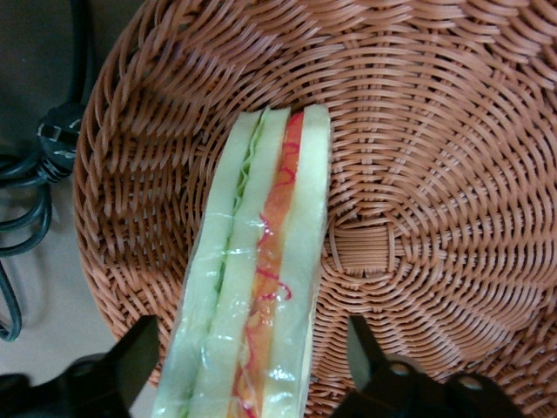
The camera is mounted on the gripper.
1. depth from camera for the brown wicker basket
Around 17.4 cm
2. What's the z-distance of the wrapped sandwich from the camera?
Around 11.8 cm
